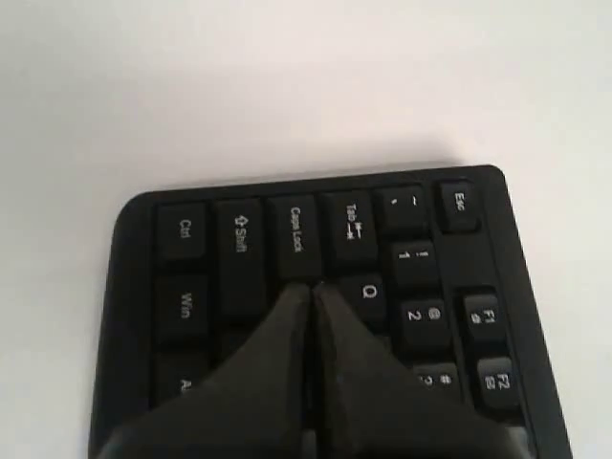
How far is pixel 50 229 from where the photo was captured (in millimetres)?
171

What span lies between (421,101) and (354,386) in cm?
14.8

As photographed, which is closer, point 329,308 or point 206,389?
point 206,389

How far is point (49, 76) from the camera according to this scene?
0.622 feet

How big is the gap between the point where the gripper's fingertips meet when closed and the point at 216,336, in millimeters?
41

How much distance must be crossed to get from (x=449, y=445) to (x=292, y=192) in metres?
0.119

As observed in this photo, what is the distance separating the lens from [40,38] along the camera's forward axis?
194 millimetres

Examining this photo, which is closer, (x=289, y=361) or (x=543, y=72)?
(x=289, y=361)

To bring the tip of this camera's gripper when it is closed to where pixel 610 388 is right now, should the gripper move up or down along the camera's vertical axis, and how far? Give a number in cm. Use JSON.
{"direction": "down", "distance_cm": 2.7}

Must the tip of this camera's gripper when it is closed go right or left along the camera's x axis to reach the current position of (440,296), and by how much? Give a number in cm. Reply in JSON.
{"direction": "right", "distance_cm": 4.2}

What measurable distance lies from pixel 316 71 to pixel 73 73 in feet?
0.321

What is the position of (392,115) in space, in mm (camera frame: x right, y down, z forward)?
(35, -38, 190)

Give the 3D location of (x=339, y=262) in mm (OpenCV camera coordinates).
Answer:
(11, 17, 154)

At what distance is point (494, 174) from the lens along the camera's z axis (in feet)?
0.554

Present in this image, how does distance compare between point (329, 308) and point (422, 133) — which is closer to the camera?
point (329, 308)

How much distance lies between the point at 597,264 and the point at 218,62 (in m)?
0.165

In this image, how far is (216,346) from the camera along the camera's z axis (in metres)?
0.147

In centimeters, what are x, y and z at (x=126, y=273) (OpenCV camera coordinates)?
(-5.9, 2.1, 15.7)

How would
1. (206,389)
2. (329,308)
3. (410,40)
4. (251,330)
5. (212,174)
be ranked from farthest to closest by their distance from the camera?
(410,40) > (212,174) > (251,330) > (329,308) > (206,389)

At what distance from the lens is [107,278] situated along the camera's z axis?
16.1 cm

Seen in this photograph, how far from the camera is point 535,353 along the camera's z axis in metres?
0.149

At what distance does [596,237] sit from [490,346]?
68mm

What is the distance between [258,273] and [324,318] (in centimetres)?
6.1

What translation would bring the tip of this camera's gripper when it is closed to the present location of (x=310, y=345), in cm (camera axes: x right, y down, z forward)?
(-0.1, -0.5, -1.9)

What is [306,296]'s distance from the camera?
105 mm

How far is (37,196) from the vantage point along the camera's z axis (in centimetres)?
17.5

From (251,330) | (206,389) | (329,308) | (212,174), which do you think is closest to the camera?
(206,389)
